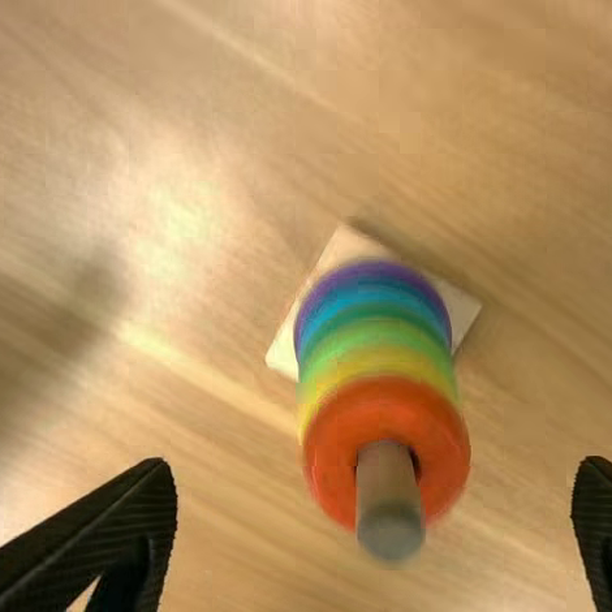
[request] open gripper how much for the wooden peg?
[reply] I'd put it at 0.5 inches.
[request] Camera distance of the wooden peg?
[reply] Roughly 4.3 inches.
